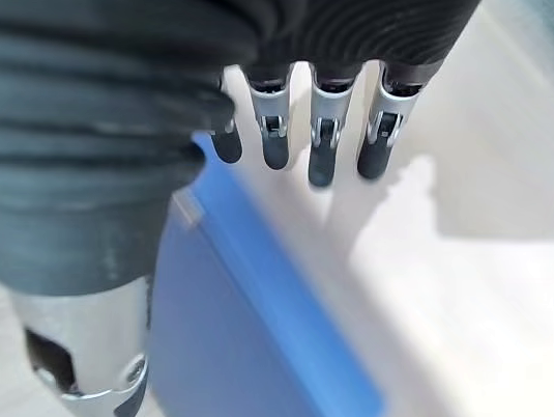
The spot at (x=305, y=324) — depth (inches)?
That's 5.6 in.
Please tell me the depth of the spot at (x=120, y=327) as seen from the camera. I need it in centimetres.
The depth is 6.6 cm.
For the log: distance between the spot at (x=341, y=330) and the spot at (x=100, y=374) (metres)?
Roughly 0.124 m.
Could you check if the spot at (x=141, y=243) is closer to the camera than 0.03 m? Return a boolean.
False
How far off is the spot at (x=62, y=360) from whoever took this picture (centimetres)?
The depth is 6.7 cm.
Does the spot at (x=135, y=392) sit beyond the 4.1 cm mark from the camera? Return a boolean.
True
